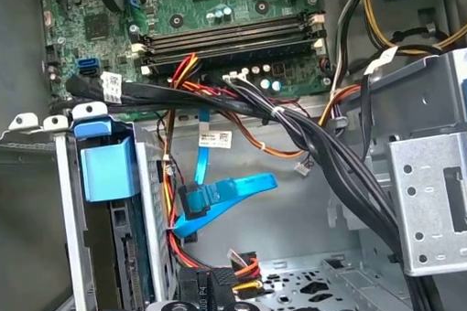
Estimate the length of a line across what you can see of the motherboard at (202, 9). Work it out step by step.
True size ≈ 24.7 cm
Edges: (43, 9), (322, 9)
Size in pixels = 322 - 43 = 279 px
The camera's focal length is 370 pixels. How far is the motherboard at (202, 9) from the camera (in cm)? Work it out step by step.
Depth = focal length * true size / size in pixels = 370 * 24.7 / 279 = 32.8 cm
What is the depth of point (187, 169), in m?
0.325
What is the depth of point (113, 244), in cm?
17.9
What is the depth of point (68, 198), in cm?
17.9
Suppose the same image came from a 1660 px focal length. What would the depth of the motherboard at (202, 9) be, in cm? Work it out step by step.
Depth = focal length * true size / size in pixels = 1660 * 24.7 / 279 = 147.0 cm
